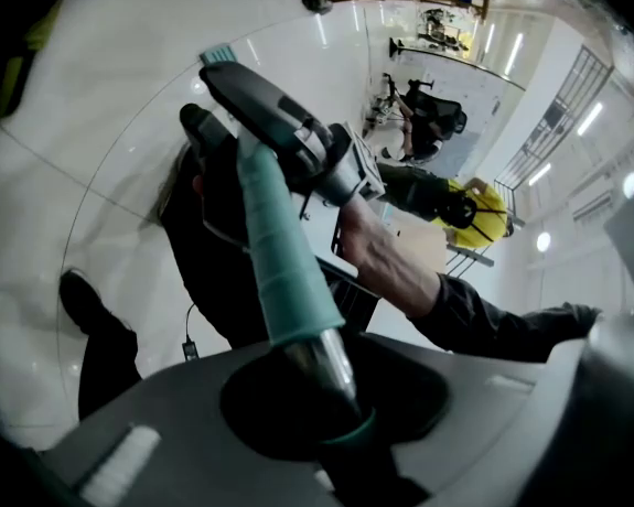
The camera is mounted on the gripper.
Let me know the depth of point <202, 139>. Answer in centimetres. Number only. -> 10.3
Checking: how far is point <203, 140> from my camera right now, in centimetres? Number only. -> 10.4
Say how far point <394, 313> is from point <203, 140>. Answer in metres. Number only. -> 3.454
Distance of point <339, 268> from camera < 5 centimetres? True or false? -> False
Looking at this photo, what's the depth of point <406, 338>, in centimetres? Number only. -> 266.1
